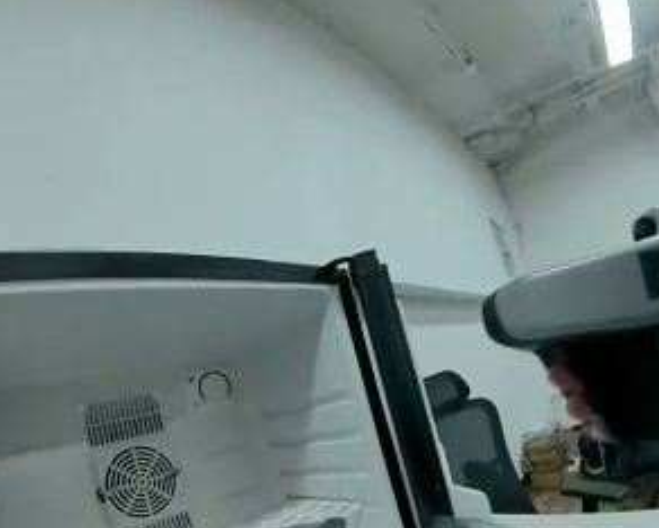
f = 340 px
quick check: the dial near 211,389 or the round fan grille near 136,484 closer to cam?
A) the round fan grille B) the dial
A)
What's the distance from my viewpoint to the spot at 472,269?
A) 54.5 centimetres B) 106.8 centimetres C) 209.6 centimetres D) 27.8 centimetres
C)
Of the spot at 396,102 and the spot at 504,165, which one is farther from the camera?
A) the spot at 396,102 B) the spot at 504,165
B)
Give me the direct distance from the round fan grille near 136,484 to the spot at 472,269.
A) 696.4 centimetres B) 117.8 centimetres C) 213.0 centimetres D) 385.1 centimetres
C)
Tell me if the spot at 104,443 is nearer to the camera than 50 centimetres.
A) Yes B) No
A)
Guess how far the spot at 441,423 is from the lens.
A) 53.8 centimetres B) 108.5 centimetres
B)
